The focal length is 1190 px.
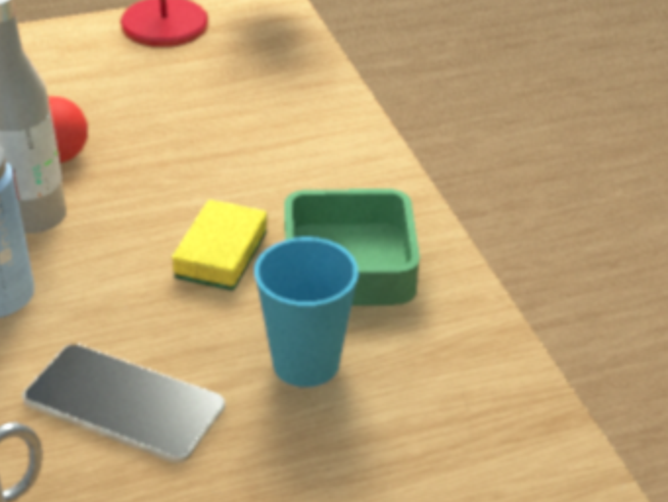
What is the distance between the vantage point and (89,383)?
0.97m

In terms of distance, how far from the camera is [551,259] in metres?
2.54

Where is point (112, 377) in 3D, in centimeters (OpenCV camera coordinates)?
(-18.1, 10.4, 97.8)

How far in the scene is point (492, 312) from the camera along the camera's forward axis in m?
1.06

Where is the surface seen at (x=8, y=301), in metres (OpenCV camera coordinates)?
(-0.279, 0.043, 1.028)

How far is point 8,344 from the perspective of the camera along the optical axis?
3.338 ft

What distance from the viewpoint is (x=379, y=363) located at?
100.6 cm

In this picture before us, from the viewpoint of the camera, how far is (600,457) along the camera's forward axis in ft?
3.05

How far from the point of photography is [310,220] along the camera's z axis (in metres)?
1.14

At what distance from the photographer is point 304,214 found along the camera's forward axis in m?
1.14

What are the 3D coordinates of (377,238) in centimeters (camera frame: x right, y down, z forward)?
(4.1, -1.2, 113.0)

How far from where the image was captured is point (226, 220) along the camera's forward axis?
111.0 centimetres
